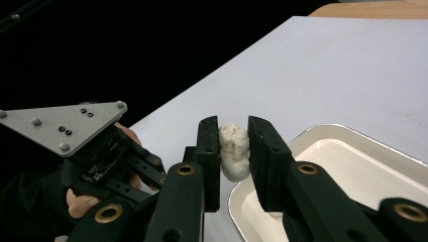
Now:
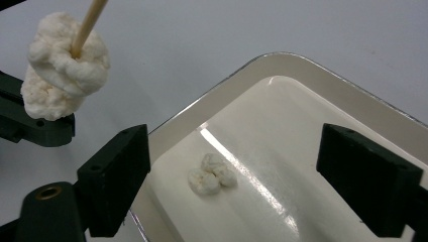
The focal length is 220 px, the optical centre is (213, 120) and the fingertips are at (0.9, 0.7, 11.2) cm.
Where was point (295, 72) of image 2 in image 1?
[336, 135]
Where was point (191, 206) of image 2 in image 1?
[268, 223]
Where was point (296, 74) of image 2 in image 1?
[337, 137]
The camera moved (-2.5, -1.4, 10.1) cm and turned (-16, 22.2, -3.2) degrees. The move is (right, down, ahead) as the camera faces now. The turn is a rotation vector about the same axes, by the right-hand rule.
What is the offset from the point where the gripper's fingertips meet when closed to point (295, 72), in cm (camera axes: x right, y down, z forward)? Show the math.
Match in image 1: (336, 135)
Lens distortion: small
With the camera's turn undone = (336, 135) rotated by (16, -22.2, 3.2) degrees = (241, 78)
Shift in x = 241 - 295 = -54 px
Pixels from centre = 241 - 213 = 28 px
Depth = (focal length · move right - pixels from centre · move ahead) / shift = (220 · (-2.5) - 28 · 10.1) / (-54) = (-550 - 282.8) / (-54) = -832.8 / (-54) = 15.4 cm
Right of the camera = (x - centre x) · depth / focal length = (295 - 213) · 15.4 / 220 = 5.7 cm
Down from the camera = (y - centre y) · depth / focal length = (72 - 120) · 15.4 / 220 = -3.4 cm
Offset = (right, down, depth) - fingertips = (5.7, -3.4, 15.4) - (0.9, 0.7, 11.2) = (4.8, -4.1, 4.2) cm
Between the fingers? no
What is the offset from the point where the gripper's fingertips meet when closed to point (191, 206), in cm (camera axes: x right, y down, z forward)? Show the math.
Match in image 1: (268, 223)
Lens distortion: small
With the camera's turn undone = (268, 223) rotated by (16, -22.2, 3.2) degrees = (176, 154)
Shift in y = 154 - 206 = -52 px
Pixels from centre = 154 - 120 = 34 px
Depth = (focal length · move down - pixels from centre · move ahead) / shift = (220 · (-1.4) - 34 · 10.1) / (-52) = (-308 - 343.4) / (-52) = -651.4 / (-52) = 12.5 cm
Right of the camera = (x - centre x) · depth / focal length = (191 - 213) · 12.5 / 220 = -1.2 cm
Down from the camera = (y - centre y) · depth / focal length = (206 - 120) · 12.5 / 220 = 4.9 cm
Offset = (right, down, depth) - fingertips = (-1.2, 4.9, 12.5) - (0.9, 0.7, 11.2) = (-2.1, 4.2, 1.3) cm
Between the fingers? no
